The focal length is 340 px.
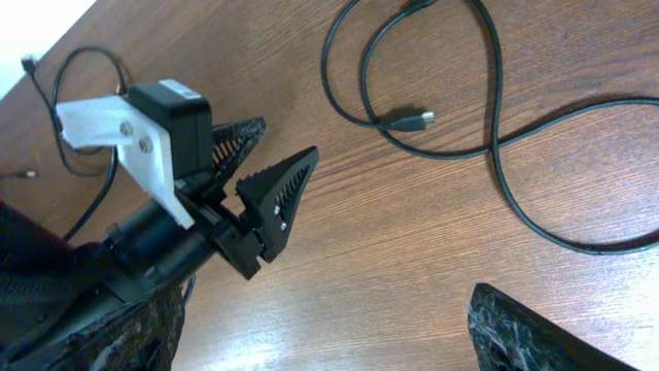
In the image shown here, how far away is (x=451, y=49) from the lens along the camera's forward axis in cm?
31.3

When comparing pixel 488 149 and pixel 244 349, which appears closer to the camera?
pixel 488 149

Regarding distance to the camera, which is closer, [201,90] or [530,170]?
[530,170]

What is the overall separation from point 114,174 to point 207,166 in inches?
16.90

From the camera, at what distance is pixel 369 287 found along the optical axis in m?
0.363

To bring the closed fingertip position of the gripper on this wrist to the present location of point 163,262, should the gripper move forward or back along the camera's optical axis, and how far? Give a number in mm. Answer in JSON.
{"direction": "forward", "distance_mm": 105}

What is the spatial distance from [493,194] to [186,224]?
0.260 metres

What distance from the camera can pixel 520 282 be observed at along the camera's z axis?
30.1 centimetres

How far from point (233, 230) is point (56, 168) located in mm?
597

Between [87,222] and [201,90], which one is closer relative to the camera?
[201,90]

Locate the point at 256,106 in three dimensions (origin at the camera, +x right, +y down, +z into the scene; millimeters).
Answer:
(-86, -95, 410)

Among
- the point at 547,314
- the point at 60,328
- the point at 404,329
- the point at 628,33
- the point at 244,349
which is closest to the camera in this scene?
the point at 60,328

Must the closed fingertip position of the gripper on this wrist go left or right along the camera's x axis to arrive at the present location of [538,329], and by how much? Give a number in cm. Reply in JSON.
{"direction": "right", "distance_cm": 4.3}

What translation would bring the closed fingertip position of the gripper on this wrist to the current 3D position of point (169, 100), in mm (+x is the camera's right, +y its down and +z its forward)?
(-79, -77, 73)

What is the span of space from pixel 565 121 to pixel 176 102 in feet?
0.979

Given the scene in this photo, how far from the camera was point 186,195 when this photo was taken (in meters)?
0.207

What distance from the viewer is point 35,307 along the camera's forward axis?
15.2 cm

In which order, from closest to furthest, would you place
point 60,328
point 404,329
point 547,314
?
point 60,328 → point 547,314 → point 404,329

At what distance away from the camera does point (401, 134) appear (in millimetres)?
337

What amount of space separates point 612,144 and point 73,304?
385mm

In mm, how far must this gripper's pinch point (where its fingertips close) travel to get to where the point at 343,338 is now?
319

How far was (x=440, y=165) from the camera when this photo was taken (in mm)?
324

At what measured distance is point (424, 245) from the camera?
33.5 cm

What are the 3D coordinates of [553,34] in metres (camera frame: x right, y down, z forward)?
(0.191, -0.126, 0.278)

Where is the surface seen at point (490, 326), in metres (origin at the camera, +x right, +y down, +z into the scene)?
(0.041, 0.036, 0.084)

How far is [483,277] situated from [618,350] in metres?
0.113

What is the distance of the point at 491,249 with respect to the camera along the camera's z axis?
30.9cm
